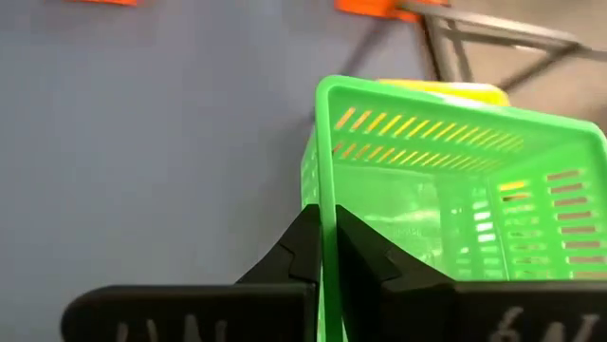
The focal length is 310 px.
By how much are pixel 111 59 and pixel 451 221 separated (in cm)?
34.8

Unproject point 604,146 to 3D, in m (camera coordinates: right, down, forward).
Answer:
(0.148, -0.012, 0.149)

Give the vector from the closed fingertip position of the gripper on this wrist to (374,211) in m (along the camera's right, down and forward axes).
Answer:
(0.029, 0.003, 0.059)

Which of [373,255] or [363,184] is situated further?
[363,184]

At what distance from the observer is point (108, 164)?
0.945ft

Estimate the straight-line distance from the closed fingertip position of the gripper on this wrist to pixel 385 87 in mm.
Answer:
58

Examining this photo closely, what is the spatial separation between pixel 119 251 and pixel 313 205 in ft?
0.798

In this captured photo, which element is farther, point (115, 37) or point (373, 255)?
point (115, 37)

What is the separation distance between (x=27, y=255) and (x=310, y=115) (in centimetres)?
29.7

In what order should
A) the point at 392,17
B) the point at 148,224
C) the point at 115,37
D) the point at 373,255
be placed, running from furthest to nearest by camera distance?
the point at 392,17 → the point at 115,37 → the point at 148,224 → the point at 373,255

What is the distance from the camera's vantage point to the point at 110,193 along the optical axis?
282 mm

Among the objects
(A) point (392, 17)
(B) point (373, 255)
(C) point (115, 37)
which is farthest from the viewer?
(A) point (392, 17)

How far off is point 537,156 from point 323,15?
1.103 ft

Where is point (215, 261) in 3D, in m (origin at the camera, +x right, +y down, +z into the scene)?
(-0.081, 0.086, 0.293)

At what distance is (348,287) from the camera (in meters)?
0.081

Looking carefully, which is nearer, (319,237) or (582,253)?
(319,237)

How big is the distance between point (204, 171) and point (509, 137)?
0.259 metres

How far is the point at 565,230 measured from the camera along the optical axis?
161 millimetres

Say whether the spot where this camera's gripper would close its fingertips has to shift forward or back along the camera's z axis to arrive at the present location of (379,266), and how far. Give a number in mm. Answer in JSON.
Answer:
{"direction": "back", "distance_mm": 44}

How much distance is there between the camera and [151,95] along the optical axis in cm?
31.9

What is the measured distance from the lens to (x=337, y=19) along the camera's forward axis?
425 millimetres

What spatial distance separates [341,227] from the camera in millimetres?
87

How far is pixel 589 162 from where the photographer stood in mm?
153

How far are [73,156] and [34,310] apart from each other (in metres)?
0.130

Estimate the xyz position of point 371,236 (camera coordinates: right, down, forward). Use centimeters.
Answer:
(1.8, 1.7, 8.0)

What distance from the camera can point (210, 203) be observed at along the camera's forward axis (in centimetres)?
30.6

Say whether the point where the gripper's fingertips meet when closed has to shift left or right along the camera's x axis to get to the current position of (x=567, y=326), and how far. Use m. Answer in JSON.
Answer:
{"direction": "right", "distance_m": 0.021}
